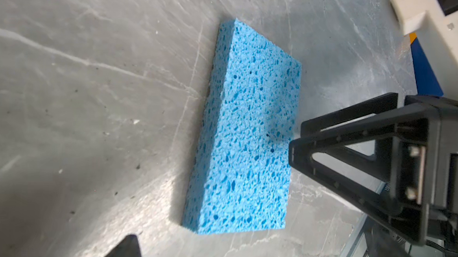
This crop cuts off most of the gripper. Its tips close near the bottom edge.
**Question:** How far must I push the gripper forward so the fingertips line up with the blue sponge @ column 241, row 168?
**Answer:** 2.7 in

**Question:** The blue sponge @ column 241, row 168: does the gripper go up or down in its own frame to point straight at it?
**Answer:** down

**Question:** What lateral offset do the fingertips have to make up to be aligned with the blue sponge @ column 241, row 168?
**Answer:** left 0.3 in

